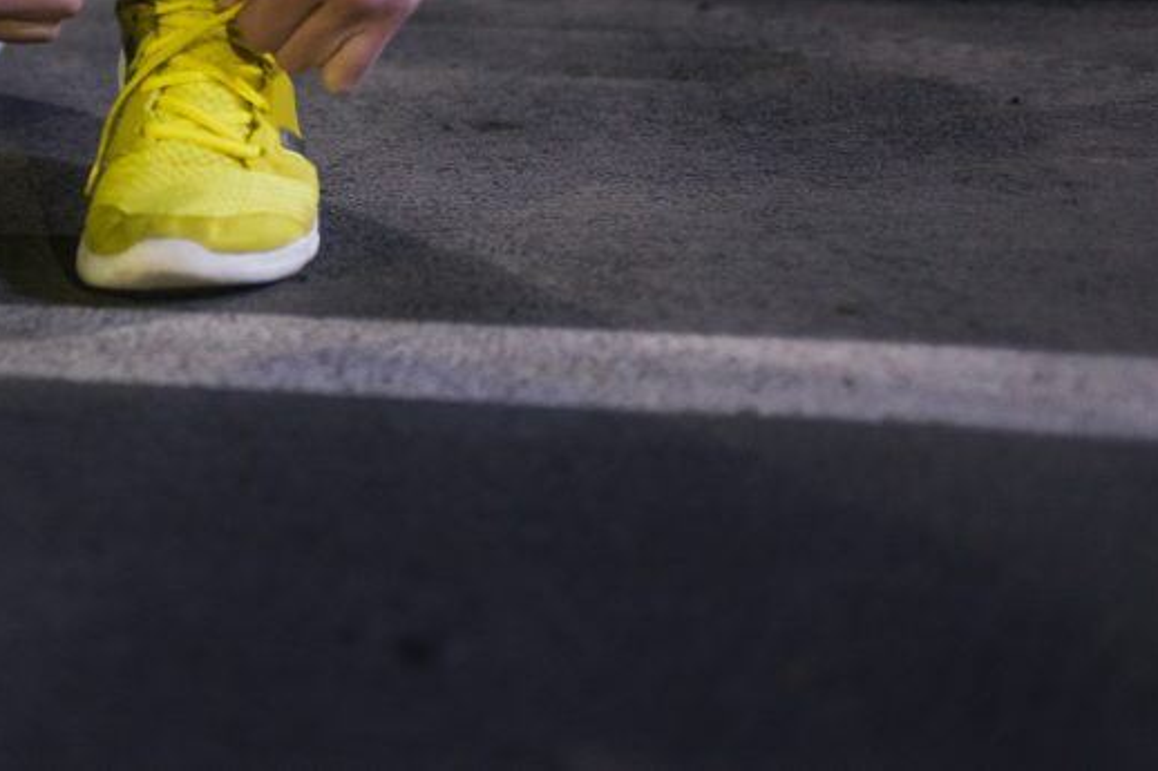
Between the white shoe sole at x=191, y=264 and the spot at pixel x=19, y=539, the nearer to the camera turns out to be the spot at pixel x=19, y=539.
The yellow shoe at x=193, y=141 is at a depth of 1.34 m.
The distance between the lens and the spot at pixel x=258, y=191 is 1.33 m.
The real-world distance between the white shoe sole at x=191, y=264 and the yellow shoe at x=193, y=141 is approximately 0.07 m.
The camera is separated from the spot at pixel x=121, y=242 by 1.31 m.
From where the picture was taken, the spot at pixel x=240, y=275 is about 1.31 m away.
